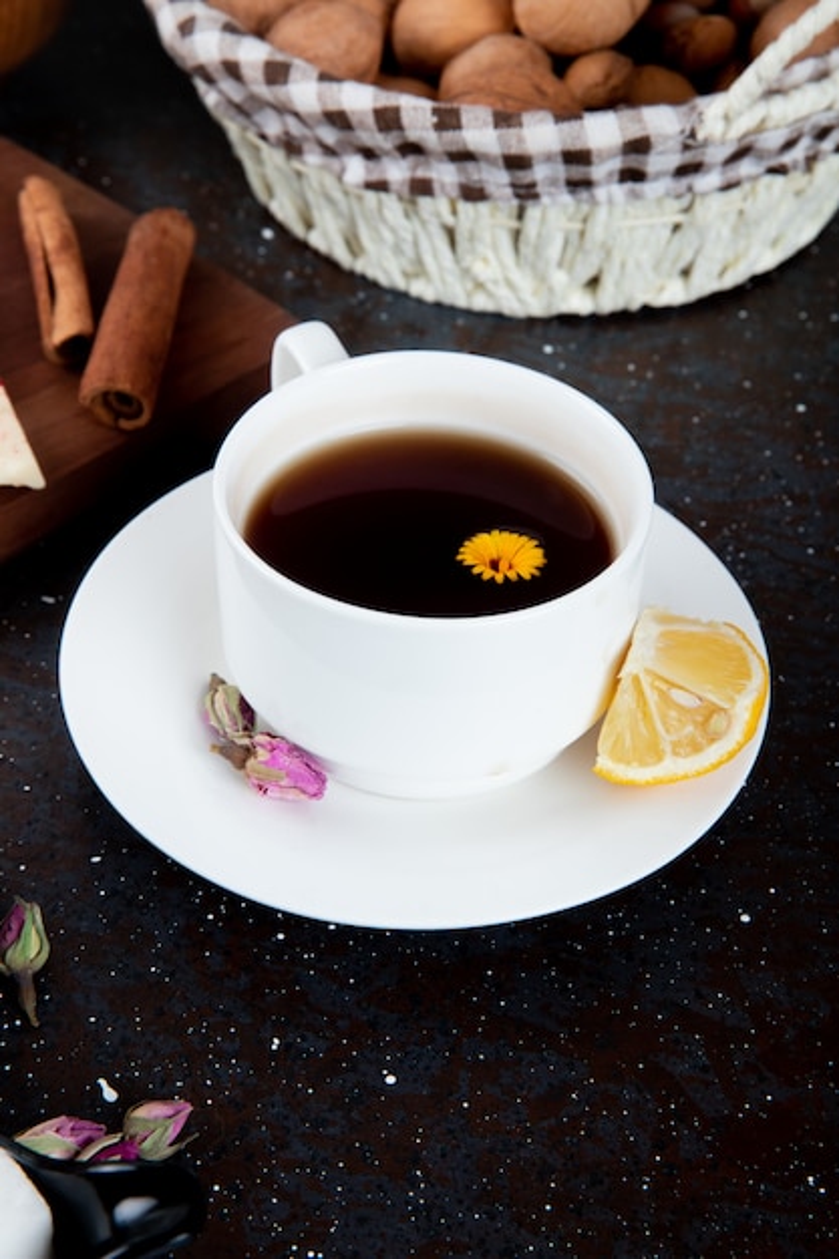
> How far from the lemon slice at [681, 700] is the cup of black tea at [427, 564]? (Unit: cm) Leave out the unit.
6.0
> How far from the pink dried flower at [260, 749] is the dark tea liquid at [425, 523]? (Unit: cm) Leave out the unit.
6.1
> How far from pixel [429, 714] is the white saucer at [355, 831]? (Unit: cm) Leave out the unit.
3.4
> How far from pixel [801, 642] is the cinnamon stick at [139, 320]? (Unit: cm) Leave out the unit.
18.8
